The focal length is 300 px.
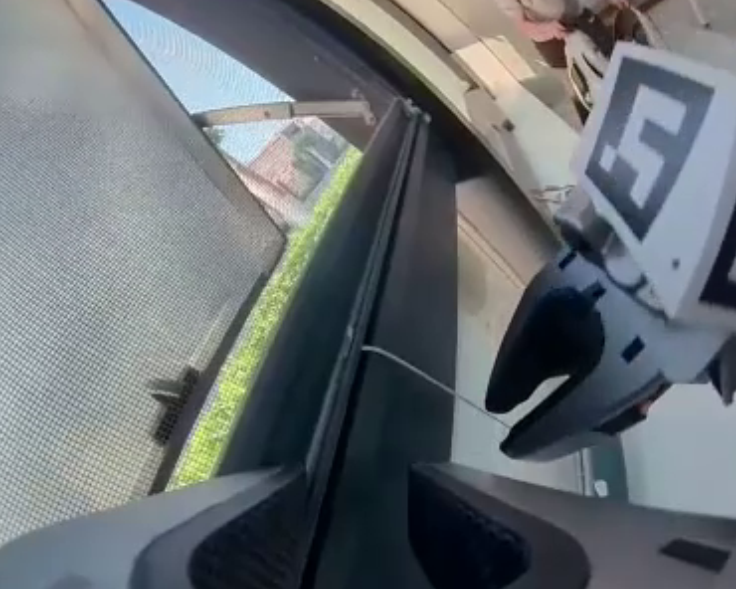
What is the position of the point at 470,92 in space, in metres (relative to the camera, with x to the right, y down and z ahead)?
(0.721, -1.421, 1.871)

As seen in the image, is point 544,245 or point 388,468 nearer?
point 388,468

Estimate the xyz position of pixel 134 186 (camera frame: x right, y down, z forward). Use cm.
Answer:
(-36.2, -17.7, 38.7)

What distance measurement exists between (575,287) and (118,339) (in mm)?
487

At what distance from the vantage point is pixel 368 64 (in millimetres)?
375

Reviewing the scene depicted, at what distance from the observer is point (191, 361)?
0.411m

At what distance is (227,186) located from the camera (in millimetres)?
533

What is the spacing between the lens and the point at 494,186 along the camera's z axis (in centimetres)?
50.4

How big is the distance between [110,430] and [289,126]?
0.529 metres

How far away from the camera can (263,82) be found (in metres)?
0.427

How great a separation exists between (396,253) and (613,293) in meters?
0.114

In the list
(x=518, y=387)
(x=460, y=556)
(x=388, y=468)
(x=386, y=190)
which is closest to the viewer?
(x=460, y=556)

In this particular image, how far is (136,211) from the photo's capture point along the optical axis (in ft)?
1.269

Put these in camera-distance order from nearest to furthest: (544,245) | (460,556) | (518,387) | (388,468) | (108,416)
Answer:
(460,556), (388,468), (518,387), (108,416), (544,245)

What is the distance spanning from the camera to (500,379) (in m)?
0.172

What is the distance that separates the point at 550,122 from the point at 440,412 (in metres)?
2.182

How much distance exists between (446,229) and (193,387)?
0.397m

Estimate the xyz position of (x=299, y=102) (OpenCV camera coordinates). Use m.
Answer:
(-0.106, -0.308, 0.434)

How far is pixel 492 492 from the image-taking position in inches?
2.45

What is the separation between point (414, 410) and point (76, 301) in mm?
430

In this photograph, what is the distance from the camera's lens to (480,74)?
83.73 inches

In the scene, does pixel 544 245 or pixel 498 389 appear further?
pixel 544 245

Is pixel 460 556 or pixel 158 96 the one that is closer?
pixel 460 556
